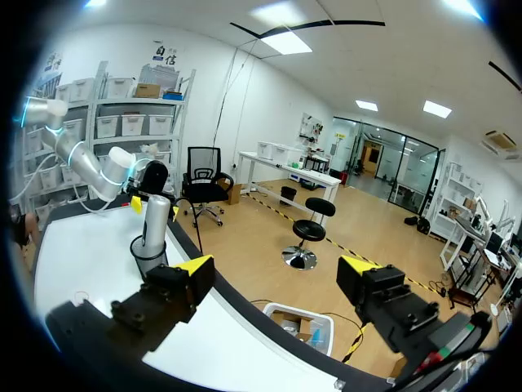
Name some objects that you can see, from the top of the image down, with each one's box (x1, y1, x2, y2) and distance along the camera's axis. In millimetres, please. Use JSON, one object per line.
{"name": "cardboard box", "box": [135, 83, 161, 99], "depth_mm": 1318}
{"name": "white storage box", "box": [148, 114, 173, 135], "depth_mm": 1486}
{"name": "white storage box", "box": [257, 141, 274, 160], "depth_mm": 2356}
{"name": "black office chair", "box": [183, 147, 234, 226], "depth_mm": 1754}
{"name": "white table", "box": [237, 152, 341, 227], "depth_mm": 1846}
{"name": "black trash can", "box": [280, 186, 297, 206], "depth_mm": 2801}
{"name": "black office chair", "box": [282, 198, 335, 270], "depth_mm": 1667}
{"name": "white plastic bin", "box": [263, 302, 334, 356], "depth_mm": 767}
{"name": "cardboard box", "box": [271, 310, 312, 342], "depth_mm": 714}

